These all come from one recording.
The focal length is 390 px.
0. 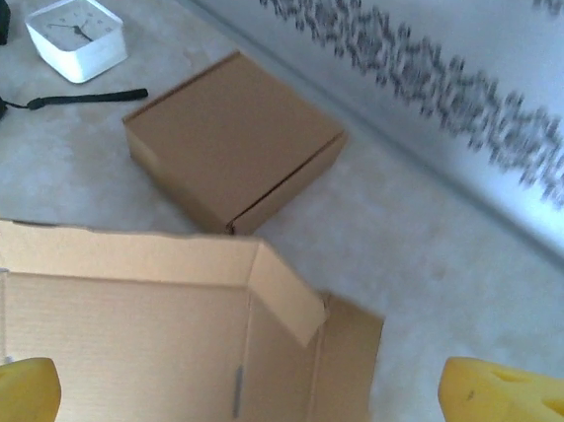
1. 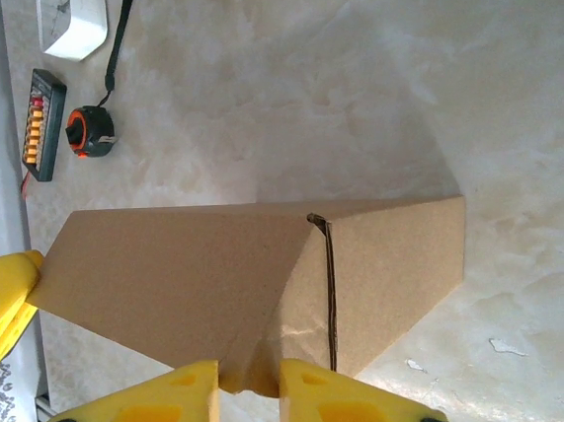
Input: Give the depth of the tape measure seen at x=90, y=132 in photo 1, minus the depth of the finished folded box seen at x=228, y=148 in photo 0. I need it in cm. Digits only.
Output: 6.4
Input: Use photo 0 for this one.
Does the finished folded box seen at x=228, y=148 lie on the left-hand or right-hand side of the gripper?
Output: left
